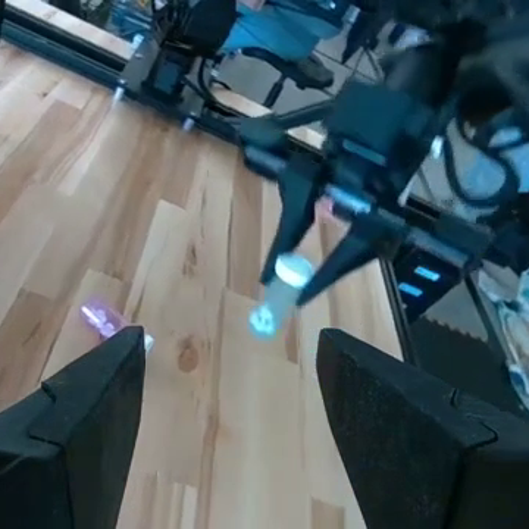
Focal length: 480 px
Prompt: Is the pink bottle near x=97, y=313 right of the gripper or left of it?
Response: Left

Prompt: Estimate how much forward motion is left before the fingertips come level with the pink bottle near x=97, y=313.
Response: 0.273 m

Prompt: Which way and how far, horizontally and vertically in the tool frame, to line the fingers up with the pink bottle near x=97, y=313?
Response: 0.096 m to the left / 0.120 m down

